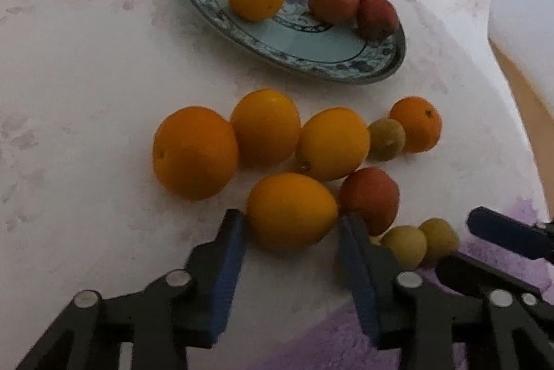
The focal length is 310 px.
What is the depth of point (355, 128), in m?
0.143
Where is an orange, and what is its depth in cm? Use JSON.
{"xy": [193, 143], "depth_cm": 10.6}
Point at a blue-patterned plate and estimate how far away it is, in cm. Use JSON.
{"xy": [293, 39], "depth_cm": 19.2}
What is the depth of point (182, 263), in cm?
11.2
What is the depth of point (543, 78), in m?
0.385
